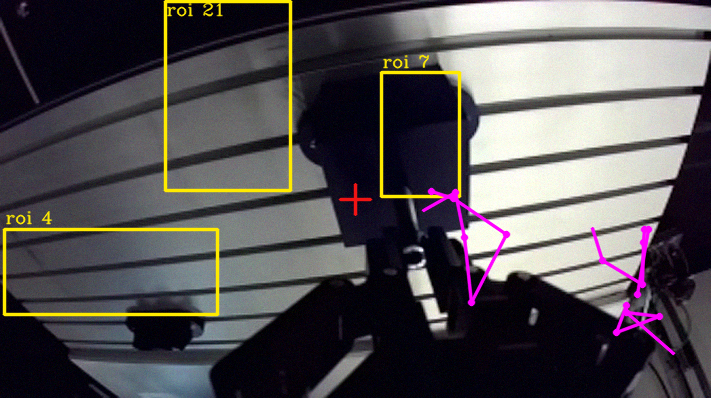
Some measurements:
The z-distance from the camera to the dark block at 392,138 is nineteen centimetres.
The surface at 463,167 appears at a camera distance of twenty centimetres.
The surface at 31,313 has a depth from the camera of forty-four centimetres.
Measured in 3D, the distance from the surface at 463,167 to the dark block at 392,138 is four centimetres.
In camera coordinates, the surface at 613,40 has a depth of twenty-one centimetres.
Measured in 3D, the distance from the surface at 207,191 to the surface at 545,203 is twenty-eight centimetres.
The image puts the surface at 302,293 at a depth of thirty-nine centimetres.
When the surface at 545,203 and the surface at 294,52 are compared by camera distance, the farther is the surface at 545,203.
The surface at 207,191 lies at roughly thirty centimetres from the camera.
